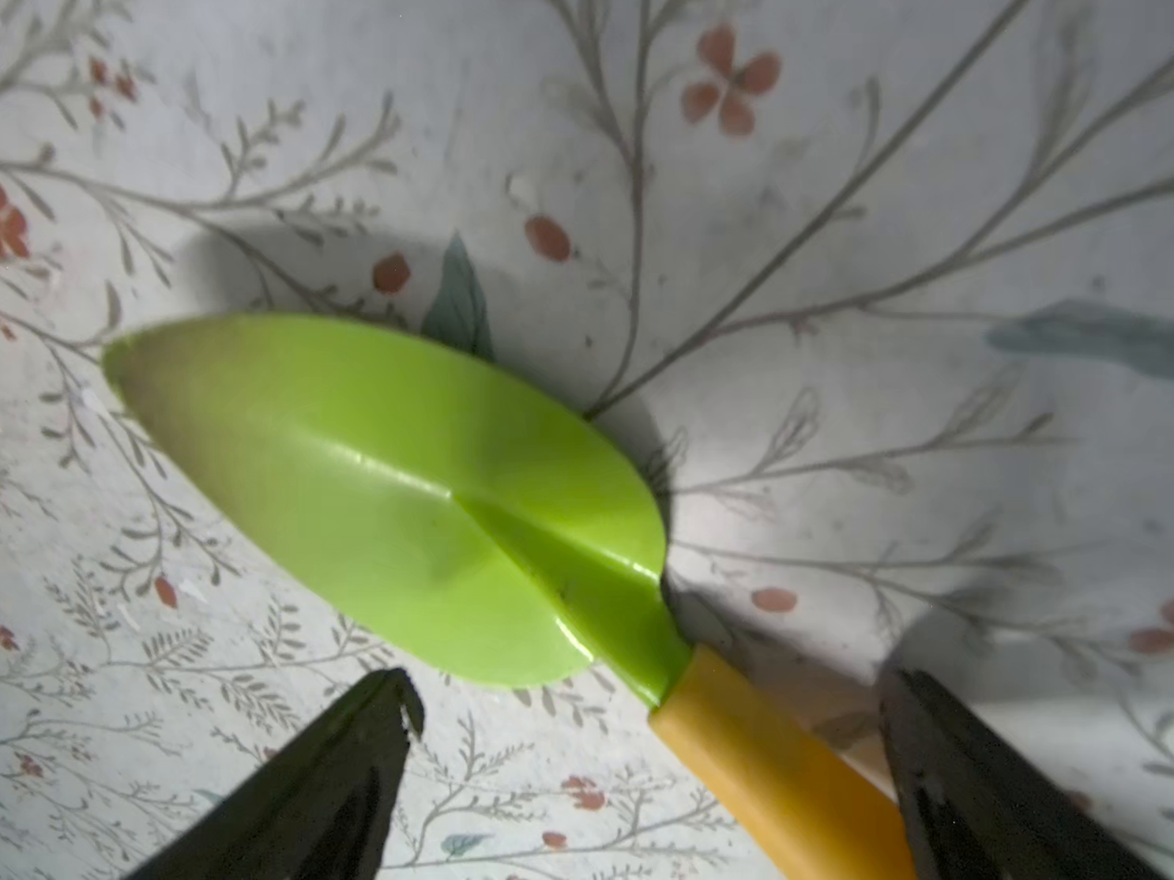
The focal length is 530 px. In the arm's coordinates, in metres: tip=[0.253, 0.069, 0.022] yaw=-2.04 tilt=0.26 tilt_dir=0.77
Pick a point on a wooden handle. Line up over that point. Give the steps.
Wooden handle: pixel (820, 818)
Going straight down, the gripper lands at: (660, 679)
Error right in the image ≈ 0.030 m
Error up in the image ≈ -0.014 m
Image right, in the arm's axes = (cos(yaw), sin(yaw)) = (cos(-2.04), sin(-2.04)) = (-0.452, -0.892)
Image up, in the arm's axes = (-sin(yaw), cos(yaw)) = (0.892, -0.452)
Move = error right × image right + error up × image up = 0.030 × (-0.452, -0.892) + (-0.014) × (0.892, -0.452) = (-0.026, -0.020) m
Target = tip + move = (0.253, 0.069) + (-0.026, -0.020) = (0.227, 0.049) m
Length of the move = √((-0.026)² + (-0.020)²) = 0.033 m
Lined up to begin with (within 0.02 m)? 0.033 ≥ 0.02, so no
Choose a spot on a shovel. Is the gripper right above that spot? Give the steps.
Shovel: pixel (430, 493)
Going straight down, the gripper lands at: (660, 679)
Error right in the image ≈ -0.041 m
Error up in the image ≈ 0.032 m
Image right, in the arm's axes = (cos(yaw), sin(yaw)) = (cos(-2.04), sin(-2.04)) = (-0.452, -0.892)
Image up, in the arm's axes = (-sin(yaw), cos(yaw)) = (0.892, -0.452)
Move = error right × image right + error up × image up = -0.041 × (-0.452, -0.892) + 0.032 × (0.892, -0.452) = (0.047, 0.022) m
Target = tip + move = (0.253, 0.069) + (0.047, 0.022) = (0.300, 0.091) m
Length of the move = √(0.047² + 0.022²) = 0.052 m
Lined up (within 0.02 m)? 0.052 ≥ 0.02, so no
